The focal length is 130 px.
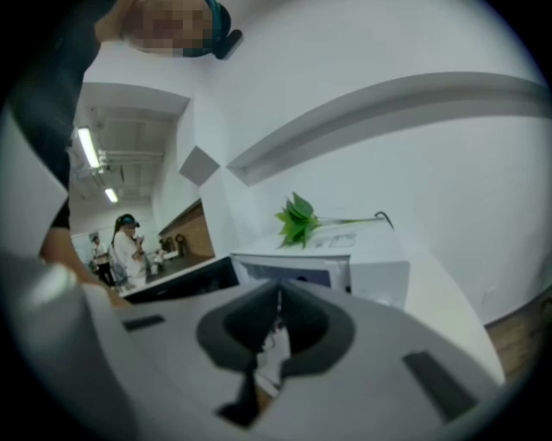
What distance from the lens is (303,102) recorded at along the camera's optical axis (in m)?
0.446

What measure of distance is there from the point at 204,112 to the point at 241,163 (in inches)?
19.24

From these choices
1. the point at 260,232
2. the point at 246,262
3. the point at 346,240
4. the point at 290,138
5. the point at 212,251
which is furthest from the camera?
the point at 212,251

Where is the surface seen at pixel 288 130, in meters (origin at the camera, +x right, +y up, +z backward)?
(0.053, 0.431, -0.571)

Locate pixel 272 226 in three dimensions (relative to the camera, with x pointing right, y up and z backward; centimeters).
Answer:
(-3.2, -5.6, -85.4)

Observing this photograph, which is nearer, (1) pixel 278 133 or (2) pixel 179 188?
(1) pixel 278 133

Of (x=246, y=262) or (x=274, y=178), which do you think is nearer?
(x=246, y=262)

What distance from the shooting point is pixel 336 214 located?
0.615 metres

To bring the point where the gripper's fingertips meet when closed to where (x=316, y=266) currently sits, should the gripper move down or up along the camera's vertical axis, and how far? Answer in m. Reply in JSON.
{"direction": "down", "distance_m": 0.037}

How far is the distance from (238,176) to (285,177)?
0.346 meters

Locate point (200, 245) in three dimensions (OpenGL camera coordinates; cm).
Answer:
(-113.4, -41.6, -172.5)

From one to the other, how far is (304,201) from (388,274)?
0.272 m

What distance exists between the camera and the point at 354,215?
569mm

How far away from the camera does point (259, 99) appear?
22.17 inches

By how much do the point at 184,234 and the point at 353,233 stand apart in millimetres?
2697

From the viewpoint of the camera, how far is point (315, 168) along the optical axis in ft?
2.091

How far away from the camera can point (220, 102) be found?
749 mm

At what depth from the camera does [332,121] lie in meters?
0.536

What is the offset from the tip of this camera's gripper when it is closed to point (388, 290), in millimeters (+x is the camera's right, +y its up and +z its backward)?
(154, -44, -21)

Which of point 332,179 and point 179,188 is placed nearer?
point 332,179

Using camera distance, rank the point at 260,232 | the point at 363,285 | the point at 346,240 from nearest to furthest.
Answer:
1. the point at 363,285
2. the point at 346,240
3. the point at 260,232

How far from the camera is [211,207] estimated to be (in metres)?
0.914

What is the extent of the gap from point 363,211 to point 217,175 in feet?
2.887

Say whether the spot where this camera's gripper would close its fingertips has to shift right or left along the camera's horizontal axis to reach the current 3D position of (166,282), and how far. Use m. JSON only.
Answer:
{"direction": "left", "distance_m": 0.256}

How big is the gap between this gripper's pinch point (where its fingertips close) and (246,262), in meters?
0.274

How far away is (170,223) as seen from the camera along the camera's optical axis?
225.3 cm

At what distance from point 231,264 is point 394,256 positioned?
1.280 feet
